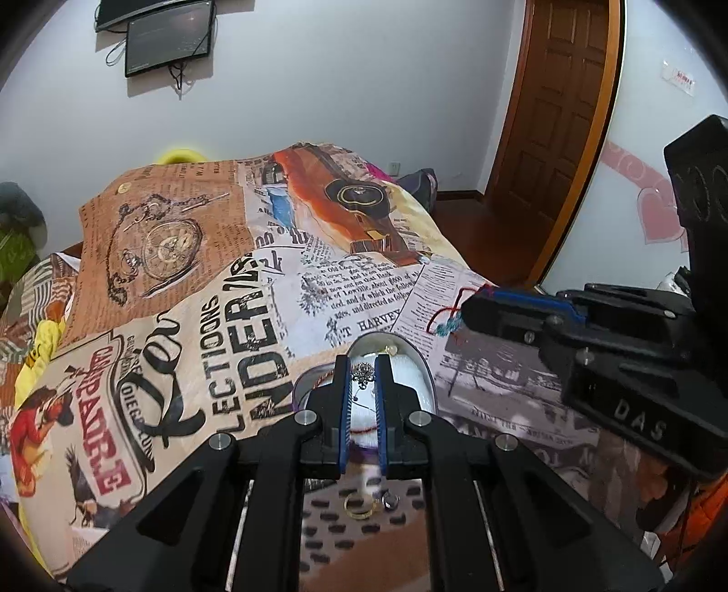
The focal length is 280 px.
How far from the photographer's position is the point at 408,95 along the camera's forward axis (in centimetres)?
128.4

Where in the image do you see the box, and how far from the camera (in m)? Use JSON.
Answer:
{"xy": [421, 364], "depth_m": 0.197}

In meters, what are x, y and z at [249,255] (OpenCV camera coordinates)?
(-0.158, -0.052, 0.361)

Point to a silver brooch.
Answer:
[364, 371]

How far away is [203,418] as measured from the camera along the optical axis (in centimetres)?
16.9

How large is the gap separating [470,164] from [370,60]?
112.2 centimetres

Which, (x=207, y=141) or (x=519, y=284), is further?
(x=519, y=284)

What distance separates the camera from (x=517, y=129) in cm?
149.3

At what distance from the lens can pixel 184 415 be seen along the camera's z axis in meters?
0.168

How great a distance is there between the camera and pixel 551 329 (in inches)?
3.39

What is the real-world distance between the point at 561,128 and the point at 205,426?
6.663ft

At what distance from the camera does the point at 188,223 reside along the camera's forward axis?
0.435 metres

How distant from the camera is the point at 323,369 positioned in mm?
197

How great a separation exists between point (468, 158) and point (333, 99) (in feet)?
3.738

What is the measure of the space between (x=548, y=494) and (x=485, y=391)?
0.173 meters

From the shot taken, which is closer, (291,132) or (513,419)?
(513,419)

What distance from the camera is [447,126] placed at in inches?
60.49

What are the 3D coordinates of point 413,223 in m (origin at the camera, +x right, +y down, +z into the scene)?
(0.111, -0.159, 0.614)

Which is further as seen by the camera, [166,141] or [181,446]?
[166,141]
